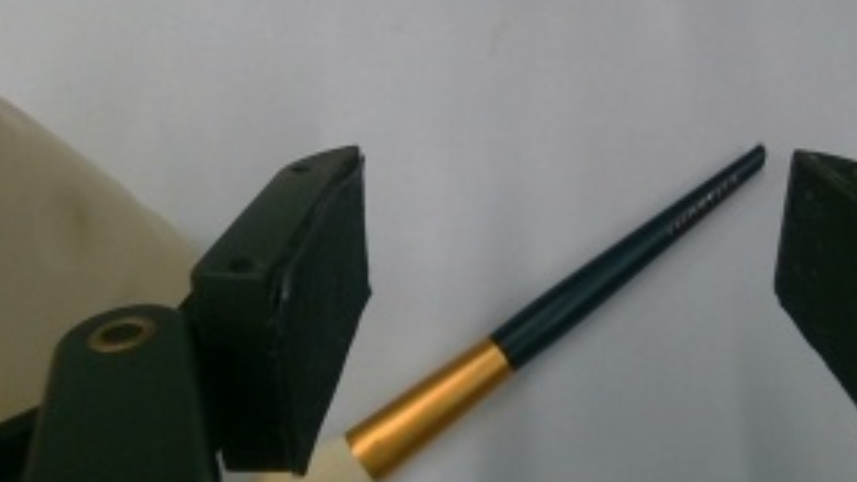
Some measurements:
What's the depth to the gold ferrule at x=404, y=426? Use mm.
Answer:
About 180 millimetres
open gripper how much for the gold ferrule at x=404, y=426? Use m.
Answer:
About 0.013 metres
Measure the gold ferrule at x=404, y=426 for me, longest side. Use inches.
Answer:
About 1.8 inches
